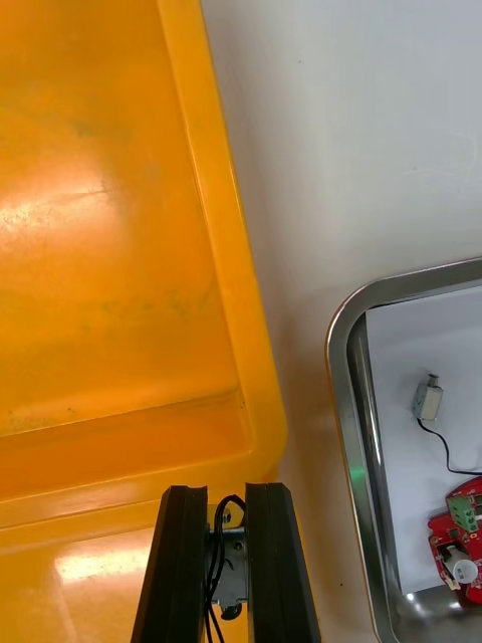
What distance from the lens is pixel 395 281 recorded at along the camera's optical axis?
20.3 cm

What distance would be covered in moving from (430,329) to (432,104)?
0.418ft

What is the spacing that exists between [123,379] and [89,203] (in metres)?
0.107

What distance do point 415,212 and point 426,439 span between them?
0.471 ft

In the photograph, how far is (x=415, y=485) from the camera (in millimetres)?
259

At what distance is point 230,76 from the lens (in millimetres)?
214

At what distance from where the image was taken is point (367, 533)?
9.22 inches

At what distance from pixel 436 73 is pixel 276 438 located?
212mm

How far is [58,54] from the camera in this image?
8.26 inches

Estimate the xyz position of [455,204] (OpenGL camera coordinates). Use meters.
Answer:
(0.130, 0.062, -0.227)

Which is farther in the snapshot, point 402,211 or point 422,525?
point 422,525

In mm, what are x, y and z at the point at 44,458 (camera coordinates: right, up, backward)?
(-105, -82, -219)

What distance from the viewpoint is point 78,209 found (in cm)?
22.6

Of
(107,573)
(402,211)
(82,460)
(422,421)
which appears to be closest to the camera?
(82,460)

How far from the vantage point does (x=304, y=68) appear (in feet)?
0.699

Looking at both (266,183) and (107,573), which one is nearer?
(266,183)

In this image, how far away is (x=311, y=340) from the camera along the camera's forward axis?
0.796 ft

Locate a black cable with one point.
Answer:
(223, 558)
